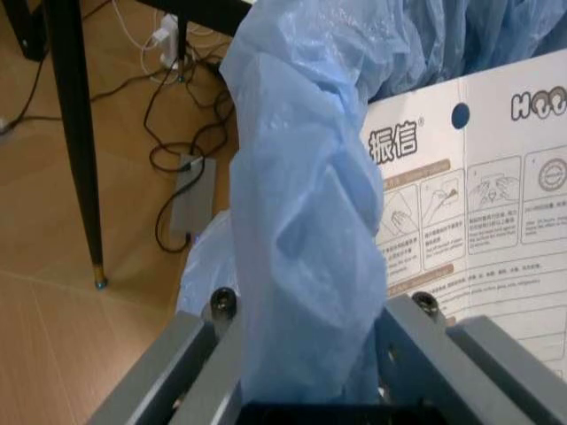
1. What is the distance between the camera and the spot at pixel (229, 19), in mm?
321
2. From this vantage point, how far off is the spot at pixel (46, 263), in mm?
876
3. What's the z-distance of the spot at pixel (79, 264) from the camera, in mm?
900
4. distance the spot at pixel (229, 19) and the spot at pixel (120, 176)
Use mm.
909
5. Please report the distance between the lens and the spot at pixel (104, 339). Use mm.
836
